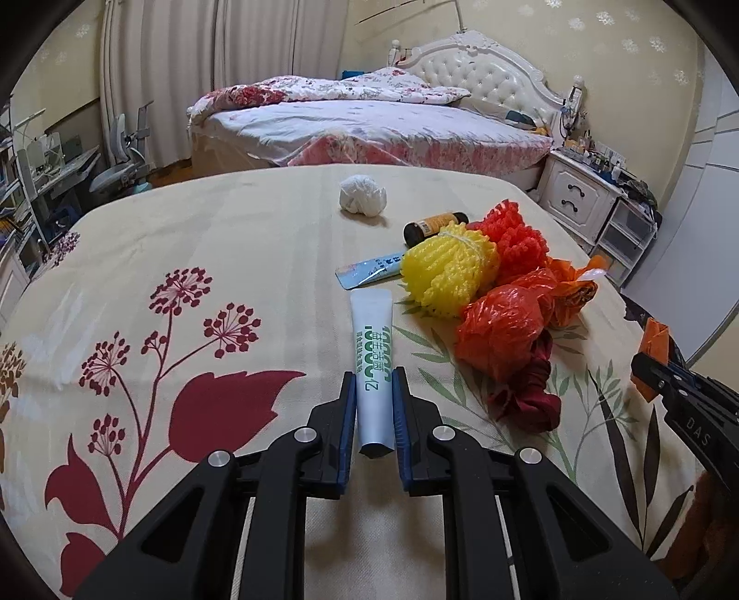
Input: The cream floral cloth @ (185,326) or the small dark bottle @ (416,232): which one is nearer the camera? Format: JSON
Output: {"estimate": "cream floral cloth"}
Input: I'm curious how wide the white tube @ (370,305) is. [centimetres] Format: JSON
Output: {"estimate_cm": 1.5}
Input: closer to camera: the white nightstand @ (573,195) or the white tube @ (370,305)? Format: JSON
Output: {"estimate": "white tube"}
